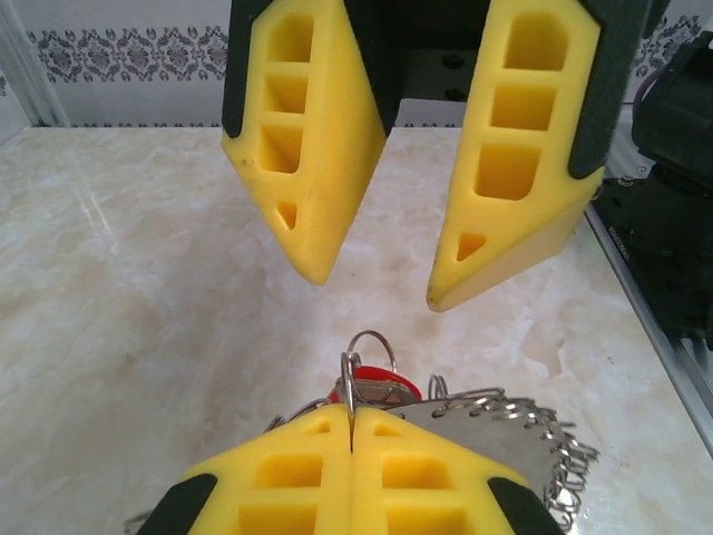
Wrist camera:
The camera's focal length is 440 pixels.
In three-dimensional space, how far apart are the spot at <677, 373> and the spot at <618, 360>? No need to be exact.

about 0.03 m

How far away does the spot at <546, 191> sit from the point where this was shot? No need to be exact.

about 0.08 m

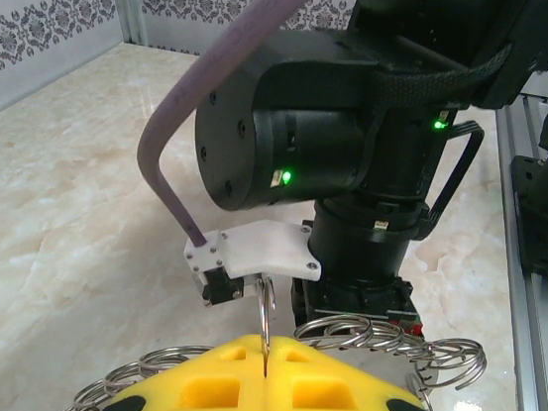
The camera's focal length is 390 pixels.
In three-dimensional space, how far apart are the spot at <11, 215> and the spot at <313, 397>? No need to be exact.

about 0.45 m

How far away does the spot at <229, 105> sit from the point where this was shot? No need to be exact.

about 0.15 m

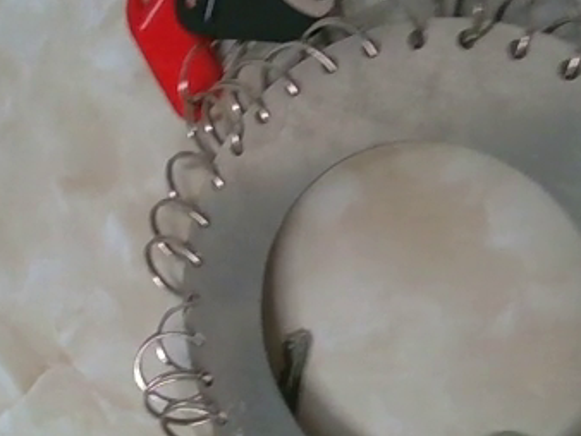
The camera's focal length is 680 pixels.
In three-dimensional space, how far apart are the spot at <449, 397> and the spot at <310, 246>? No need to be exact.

about 0.05 m

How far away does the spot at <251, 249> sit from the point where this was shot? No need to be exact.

about 0.19 m

